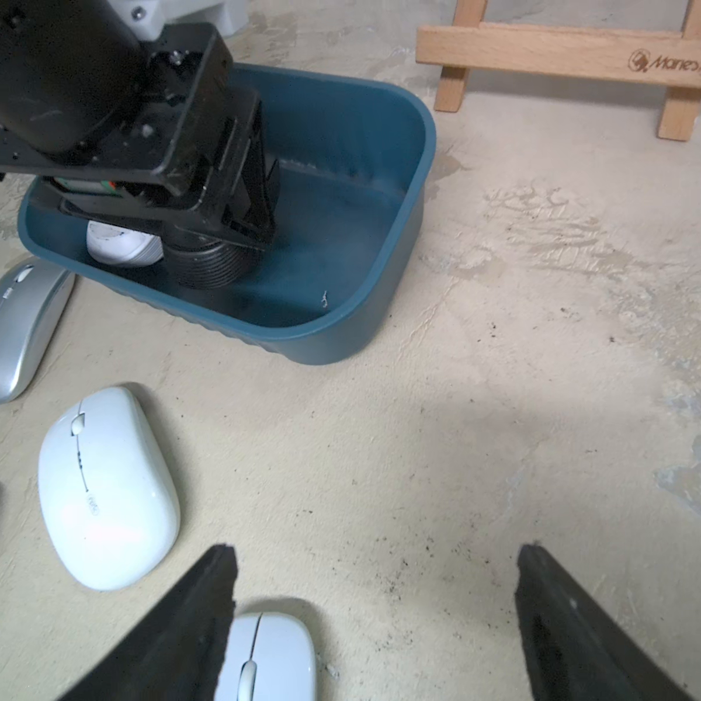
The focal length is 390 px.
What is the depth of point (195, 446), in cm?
23.8
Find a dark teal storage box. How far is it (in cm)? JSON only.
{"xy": [349, 129], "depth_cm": 26.3}
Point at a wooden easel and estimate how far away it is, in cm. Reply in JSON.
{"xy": [687, 62], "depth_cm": 22.1}
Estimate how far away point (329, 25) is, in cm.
38.6
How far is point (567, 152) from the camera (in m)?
0.28
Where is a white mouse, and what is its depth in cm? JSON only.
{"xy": [107, 490], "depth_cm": 20.5}
